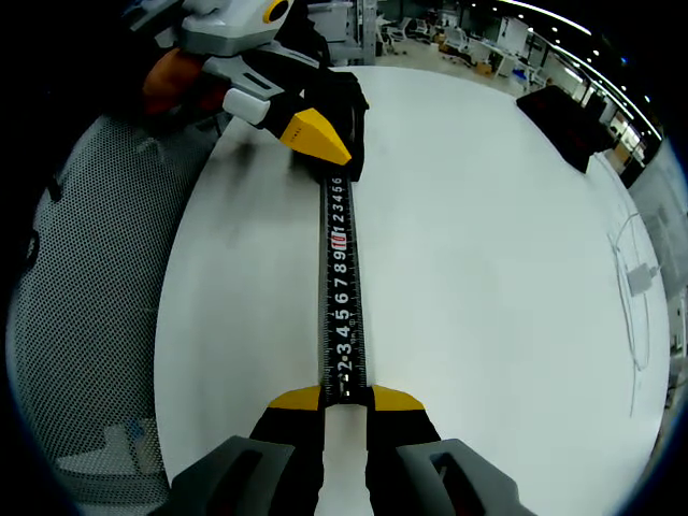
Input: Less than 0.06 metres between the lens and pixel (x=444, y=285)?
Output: no
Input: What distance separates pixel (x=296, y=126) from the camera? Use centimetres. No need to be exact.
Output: around 13 centimetres
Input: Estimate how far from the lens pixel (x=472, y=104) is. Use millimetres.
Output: around 238 millimetres
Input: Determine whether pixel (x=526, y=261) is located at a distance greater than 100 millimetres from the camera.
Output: yes
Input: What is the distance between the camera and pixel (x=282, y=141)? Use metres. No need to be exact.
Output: around 0.14 metres
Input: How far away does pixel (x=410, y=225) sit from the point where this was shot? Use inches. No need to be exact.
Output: around 6 inches
